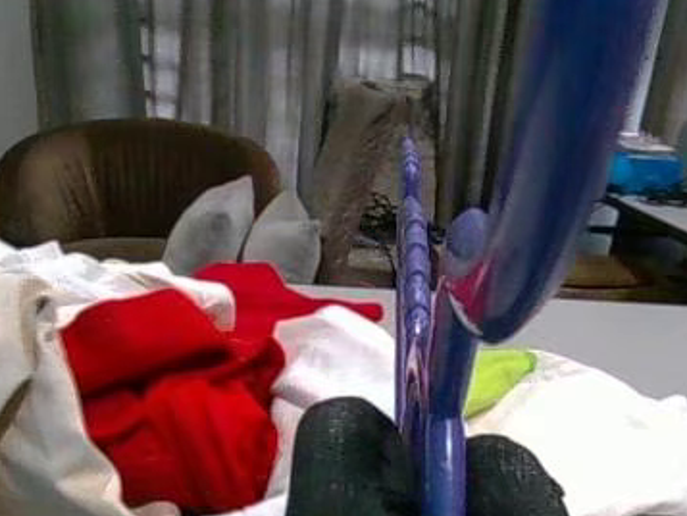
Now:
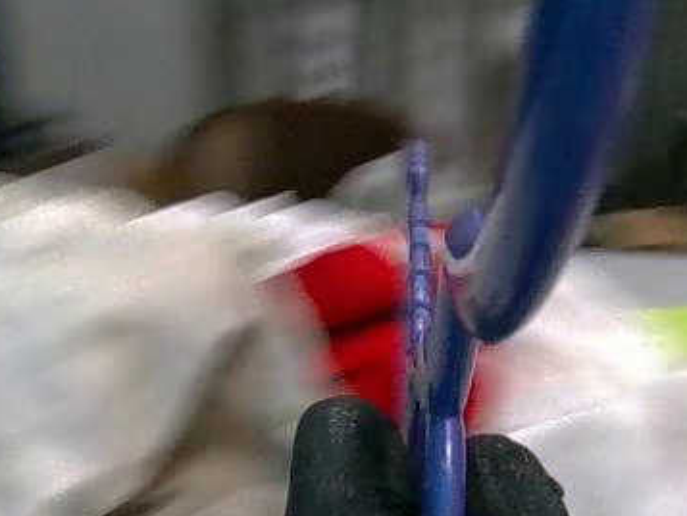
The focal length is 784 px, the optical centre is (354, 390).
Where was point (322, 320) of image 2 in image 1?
[117, 371]
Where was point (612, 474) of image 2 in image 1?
out of view
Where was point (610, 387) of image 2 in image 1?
hidden
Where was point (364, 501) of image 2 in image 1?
on the gripper
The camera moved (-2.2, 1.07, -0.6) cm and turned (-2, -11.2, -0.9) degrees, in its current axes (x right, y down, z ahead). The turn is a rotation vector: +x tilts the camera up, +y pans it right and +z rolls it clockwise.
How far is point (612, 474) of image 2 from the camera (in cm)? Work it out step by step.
In image 1: out of view, so can't triangulate
Estimated depth ≈ 32.1 cm
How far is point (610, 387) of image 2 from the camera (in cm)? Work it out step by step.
In image 1: hidden, so can't triangulate
Estimated depth ≈ 34.7 cm
